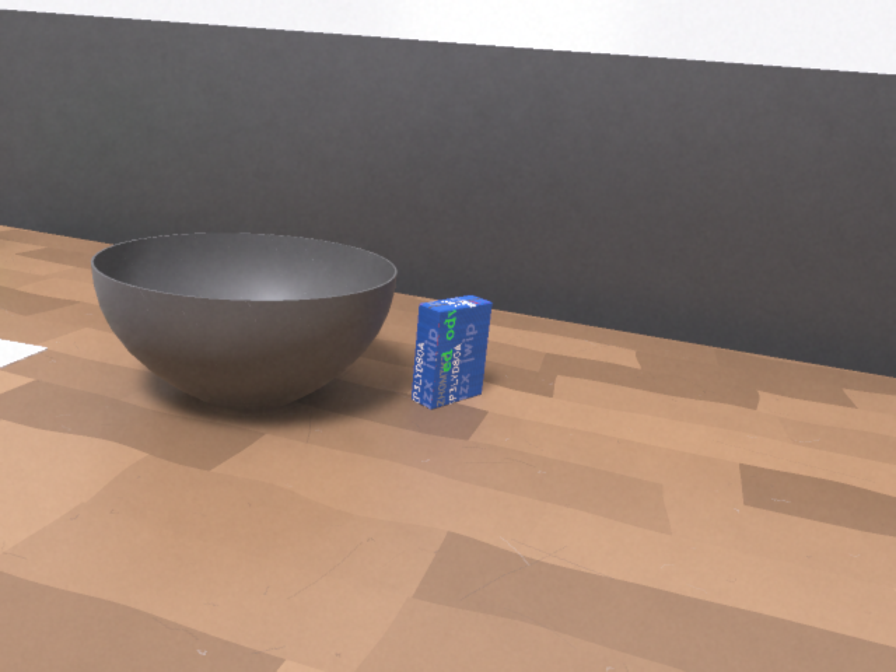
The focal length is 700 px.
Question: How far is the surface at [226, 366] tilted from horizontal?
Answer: About 61°.

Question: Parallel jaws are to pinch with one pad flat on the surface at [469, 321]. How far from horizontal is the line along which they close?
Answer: About 0°.

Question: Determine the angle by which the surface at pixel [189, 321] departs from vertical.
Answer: About 8°.

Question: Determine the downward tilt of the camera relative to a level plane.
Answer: About 18°.

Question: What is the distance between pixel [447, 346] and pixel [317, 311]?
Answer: About 0.102 metres.

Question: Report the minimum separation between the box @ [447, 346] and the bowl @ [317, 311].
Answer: About 0.017 metres.

